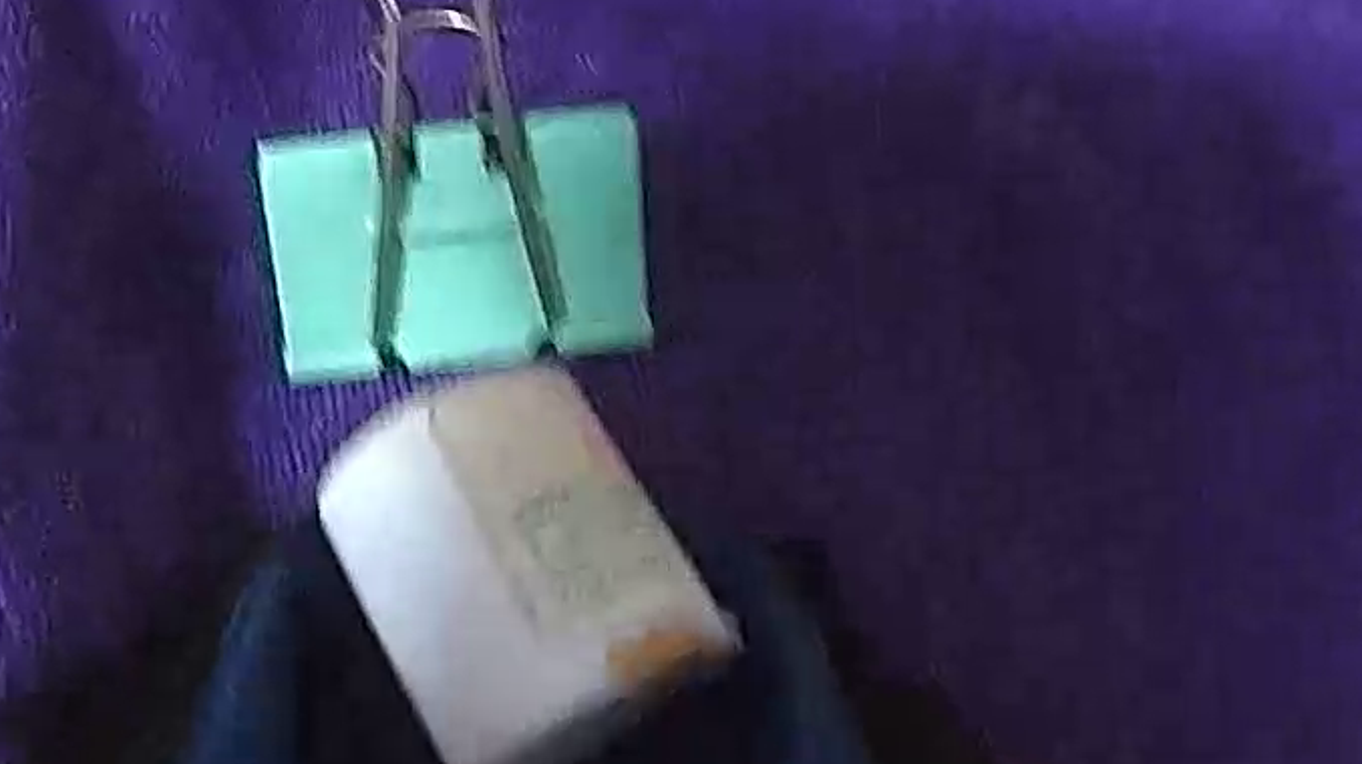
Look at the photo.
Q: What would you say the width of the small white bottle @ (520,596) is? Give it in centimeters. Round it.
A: About 3 centimeters.
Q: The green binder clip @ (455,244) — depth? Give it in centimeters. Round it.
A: 13 centimeters from the camera.
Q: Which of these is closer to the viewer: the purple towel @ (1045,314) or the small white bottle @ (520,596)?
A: The closer one is the small white bottle.
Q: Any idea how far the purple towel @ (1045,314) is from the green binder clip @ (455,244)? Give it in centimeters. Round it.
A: About 7 centimeters, straight-line.
